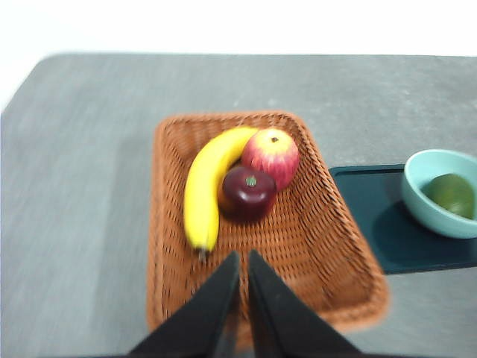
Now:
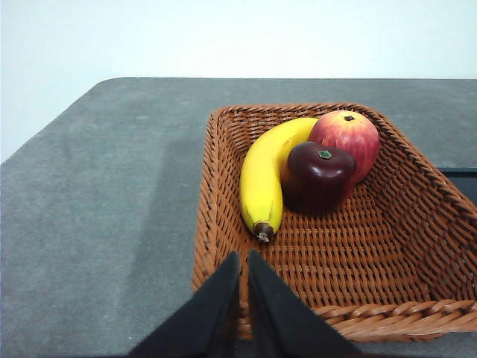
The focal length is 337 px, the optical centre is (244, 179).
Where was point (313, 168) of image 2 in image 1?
[241, 195]
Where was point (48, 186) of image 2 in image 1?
[9, 200]
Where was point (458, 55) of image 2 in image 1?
[391, 32]
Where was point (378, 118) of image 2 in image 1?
[301, 130]
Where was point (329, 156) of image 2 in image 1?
[254, 183]
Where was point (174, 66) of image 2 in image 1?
[116, 42]
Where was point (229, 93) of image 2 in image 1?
[175, 75]
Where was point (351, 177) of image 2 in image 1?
[272, 196]
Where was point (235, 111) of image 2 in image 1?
[178, 123]
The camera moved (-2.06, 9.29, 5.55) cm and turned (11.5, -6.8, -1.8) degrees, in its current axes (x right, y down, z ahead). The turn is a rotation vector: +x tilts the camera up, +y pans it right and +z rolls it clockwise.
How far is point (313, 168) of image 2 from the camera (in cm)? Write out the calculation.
In image 1: (241, 195)
Lens distortion: small
Without the rotation = (241, 195) rotated by (-11.5, 6.8, 1.8) degrees = (280, 265)
Disparity in y = 265 − 168 = 97 px
Pixels from centre = 265 − 179 = 86 px
Depth = (focal length × move down − pixels from centre × move ahead) / disparity = (337 × 9.29 − 86 × 5.55) / 97 = (3130.73 − 477.3) / 97 = 2653.43 / 97 = 27.4 cm
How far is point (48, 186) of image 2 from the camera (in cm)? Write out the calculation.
In image 1: (9, 200)
Lens distortion: small
Without the rotation = (9, 200) rotated by (-11.5, 6.8, 1.8) degrees = (57, 259)
Disparity in y = 259 − 186 = 73 px
Pixels from centre = 259 − 179 = 80 px
Depth = (focal length × move down − pixels from centre × move ahead) / disparity = (337 × 9.29 − 80 × 5.55) / 73 = (3130.73 − 444) / 73 = 2686.73 / 73 = 36.8 cm
